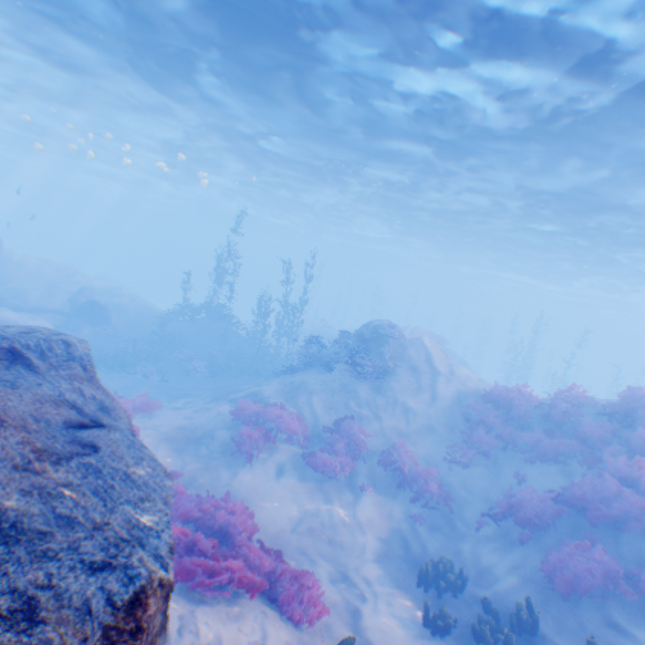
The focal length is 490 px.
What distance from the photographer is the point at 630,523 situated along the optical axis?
11.0 m

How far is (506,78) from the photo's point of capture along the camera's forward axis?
49.5 ft

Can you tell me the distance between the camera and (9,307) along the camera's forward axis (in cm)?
2603

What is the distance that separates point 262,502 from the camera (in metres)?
12.4

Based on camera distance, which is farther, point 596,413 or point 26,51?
point 26,51

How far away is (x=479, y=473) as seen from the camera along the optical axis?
586 inches

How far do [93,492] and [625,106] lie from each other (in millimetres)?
17205

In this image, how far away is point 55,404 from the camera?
19.3 ft

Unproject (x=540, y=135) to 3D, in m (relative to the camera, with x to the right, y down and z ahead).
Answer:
(8.06, -6.83, 18.23)

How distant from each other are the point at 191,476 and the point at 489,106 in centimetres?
1526

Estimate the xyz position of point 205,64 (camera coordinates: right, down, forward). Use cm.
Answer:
(-450, -995, 2004)

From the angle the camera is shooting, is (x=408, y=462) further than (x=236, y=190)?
No

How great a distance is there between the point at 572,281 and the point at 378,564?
4600cm

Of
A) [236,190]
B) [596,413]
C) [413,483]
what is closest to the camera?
[413,483]

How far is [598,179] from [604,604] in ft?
57.3

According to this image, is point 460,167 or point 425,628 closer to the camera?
point 425,628

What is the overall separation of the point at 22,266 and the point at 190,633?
32.2m

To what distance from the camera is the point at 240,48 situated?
17816 millimetres

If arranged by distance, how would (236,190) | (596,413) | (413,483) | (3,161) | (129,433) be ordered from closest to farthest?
(129,433) → (413,483) → (596,413) → (236,190) → (3,161)

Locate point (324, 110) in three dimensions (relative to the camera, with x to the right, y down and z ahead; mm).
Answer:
(152, -8890, 21454)

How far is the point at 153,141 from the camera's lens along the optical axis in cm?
3531

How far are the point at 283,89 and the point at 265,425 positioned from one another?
13.5m

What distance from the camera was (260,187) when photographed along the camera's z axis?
41822 millimetres
